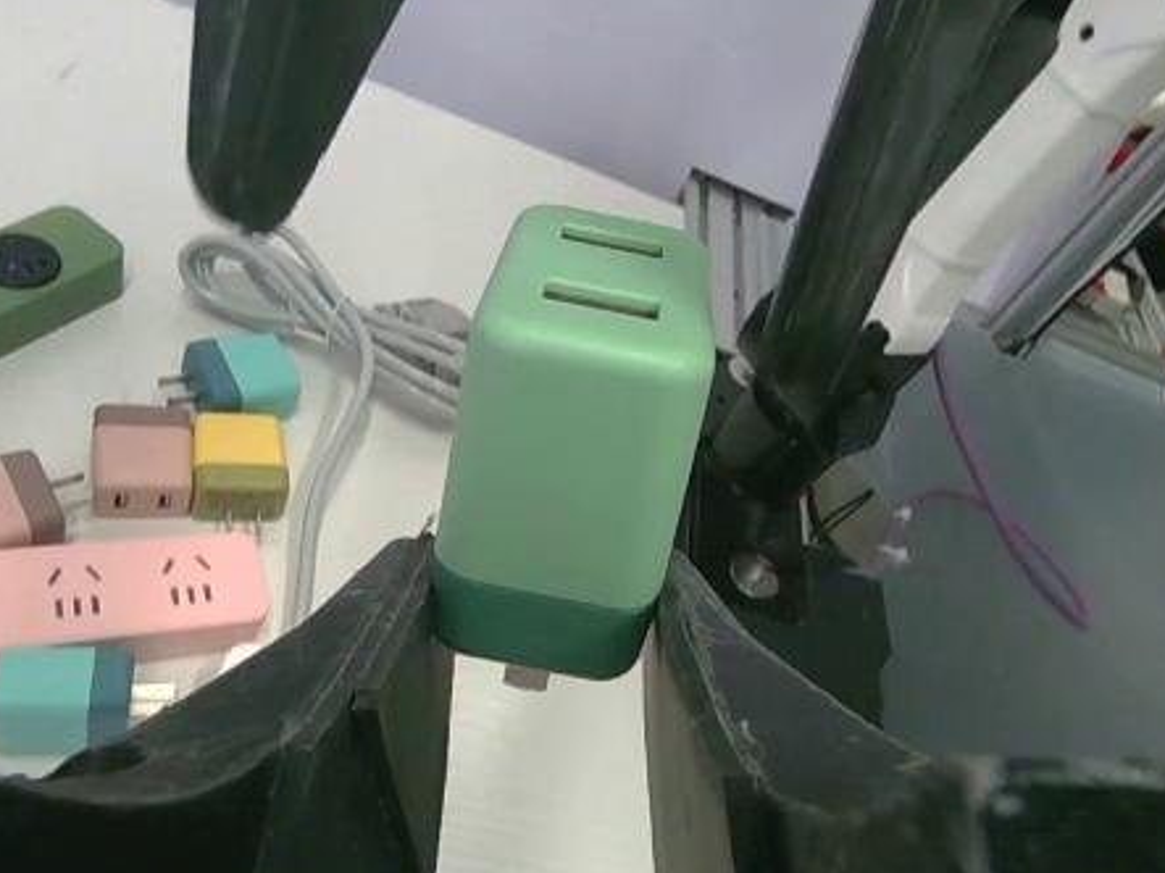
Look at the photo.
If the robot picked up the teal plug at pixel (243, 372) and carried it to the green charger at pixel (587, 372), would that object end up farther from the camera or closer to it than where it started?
Closer.
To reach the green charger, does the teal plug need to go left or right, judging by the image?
Right.
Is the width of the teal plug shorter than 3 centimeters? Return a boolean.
False
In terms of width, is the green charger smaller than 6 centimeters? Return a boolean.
True
